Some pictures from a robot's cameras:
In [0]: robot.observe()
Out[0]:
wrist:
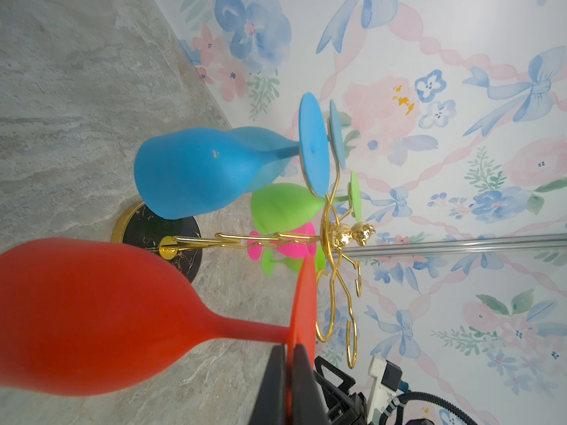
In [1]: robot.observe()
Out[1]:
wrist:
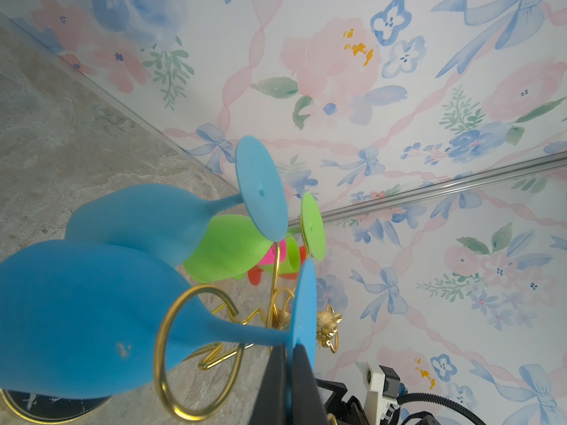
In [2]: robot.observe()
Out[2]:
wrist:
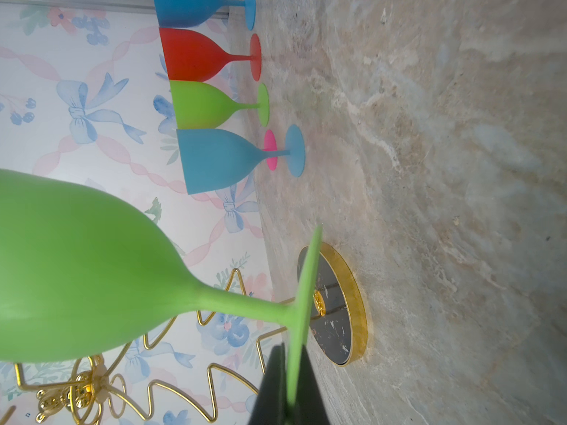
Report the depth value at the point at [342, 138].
10.5 in
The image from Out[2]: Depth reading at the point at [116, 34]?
24.8 in
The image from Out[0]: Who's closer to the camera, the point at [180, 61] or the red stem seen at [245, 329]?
the red stem seen at [245, 329]
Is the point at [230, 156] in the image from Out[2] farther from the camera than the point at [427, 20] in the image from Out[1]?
no
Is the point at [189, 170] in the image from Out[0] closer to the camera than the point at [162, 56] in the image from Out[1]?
yes
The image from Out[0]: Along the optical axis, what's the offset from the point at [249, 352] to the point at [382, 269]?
13.9 in
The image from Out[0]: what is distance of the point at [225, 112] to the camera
25.1 in
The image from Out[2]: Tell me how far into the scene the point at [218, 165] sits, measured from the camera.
12.5 in
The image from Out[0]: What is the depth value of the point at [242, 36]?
19.7 in
